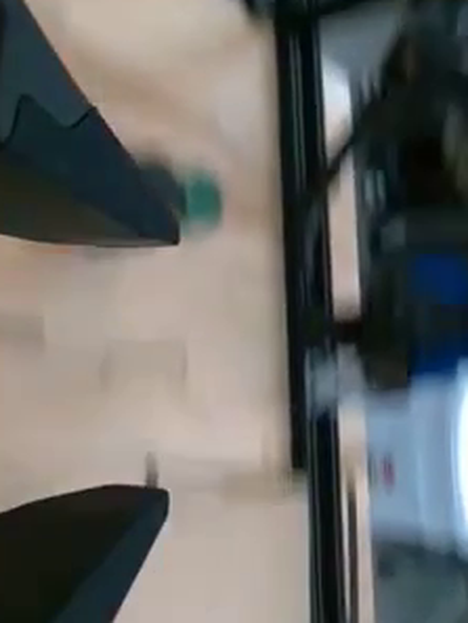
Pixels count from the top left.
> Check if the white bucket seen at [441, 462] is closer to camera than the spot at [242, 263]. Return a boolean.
False
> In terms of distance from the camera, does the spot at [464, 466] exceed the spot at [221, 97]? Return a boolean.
True
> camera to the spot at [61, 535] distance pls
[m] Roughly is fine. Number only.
0.09
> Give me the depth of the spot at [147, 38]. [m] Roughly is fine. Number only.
0.61
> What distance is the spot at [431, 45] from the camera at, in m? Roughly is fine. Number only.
0.36
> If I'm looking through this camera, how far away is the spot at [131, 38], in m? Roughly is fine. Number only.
0.59
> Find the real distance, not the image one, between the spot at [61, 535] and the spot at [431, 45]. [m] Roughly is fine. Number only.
0.35
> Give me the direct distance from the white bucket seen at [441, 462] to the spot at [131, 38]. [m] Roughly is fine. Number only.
1.42
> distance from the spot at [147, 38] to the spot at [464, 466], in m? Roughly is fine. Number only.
1.42
